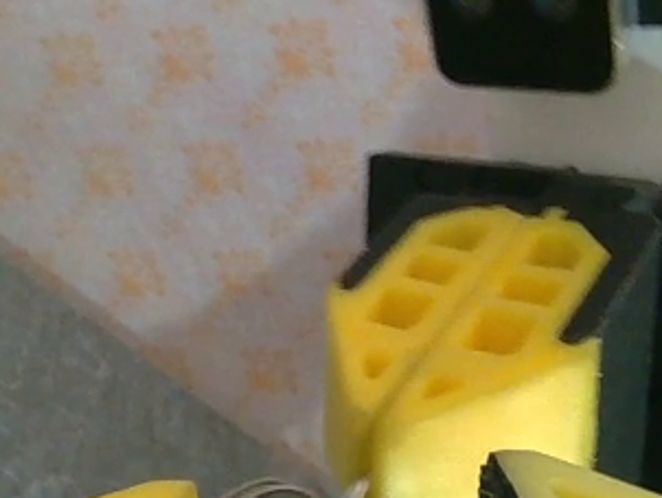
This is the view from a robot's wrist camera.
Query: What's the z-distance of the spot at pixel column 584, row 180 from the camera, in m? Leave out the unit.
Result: 0.178
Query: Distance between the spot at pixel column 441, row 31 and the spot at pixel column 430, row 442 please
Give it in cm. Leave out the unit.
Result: 9.4
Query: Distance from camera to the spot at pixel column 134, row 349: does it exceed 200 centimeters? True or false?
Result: False.
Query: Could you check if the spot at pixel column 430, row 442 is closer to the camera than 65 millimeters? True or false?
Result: False.
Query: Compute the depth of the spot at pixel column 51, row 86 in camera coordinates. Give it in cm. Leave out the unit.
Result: 69.1
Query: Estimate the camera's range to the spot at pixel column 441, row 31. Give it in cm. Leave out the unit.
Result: 18.3
